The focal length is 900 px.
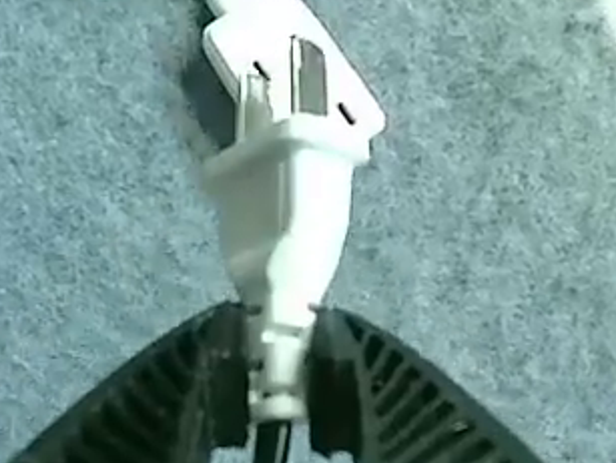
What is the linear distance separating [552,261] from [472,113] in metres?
0.049

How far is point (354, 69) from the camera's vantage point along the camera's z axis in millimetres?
253

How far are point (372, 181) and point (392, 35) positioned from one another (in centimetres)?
4.2

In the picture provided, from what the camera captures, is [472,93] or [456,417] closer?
[456,417]

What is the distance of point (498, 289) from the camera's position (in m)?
0.260

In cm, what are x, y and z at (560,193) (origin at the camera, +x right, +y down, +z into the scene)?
(7.3, -1.1, 25.9)

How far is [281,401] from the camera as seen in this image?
12.3 cm

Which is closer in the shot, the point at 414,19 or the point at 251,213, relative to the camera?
the point at 251,213

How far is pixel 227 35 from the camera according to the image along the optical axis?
0.231 metres

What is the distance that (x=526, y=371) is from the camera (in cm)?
26.1

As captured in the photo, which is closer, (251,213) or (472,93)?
(251,213)

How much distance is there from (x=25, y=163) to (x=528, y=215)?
14.0 cm

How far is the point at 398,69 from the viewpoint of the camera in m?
0.255

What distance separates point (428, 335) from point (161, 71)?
0.344 ft

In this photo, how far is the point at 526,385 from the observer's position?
0.261m

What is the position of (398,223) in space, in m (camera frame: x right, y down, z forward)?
(0.026, -0.002, 0.256)

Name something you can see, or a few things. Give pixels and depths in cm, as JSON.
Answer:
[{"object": "white plug", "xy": [285, 223], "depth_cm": 13.6}]

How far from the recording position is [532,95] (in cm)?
25.8
